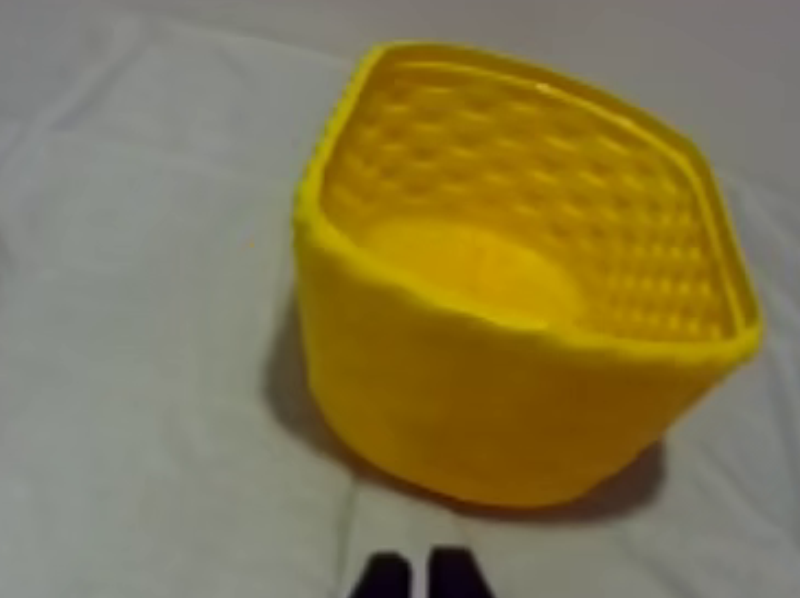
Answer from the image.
The yellow basket is roughly 158 millimeters across.
